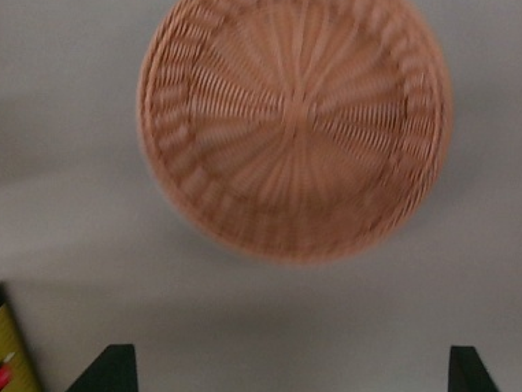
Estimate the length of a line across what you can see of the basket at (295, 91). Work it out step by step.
Real span ≈ 28.8 cm
Opposite edges: (145, 57), (443, 156)
Span in pixels = √((443 - 145)² + (156 - 57)²) = 314 px
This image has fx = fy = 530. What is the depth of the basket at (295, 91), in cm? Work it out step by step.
Depth = focal length · real span / span in pixels = 530 · 28.8 / 314 = 48.6 cm
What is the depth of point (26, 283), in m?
0.596
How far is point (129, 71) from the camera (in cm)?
53.2
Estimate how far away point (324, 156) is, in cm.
55.4
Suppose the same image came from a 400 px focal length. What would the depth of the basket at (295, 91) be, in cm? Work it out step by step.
Depth = focal length · real span / span in pixels = 400 · 28.8 / 314 = 36.7 cm
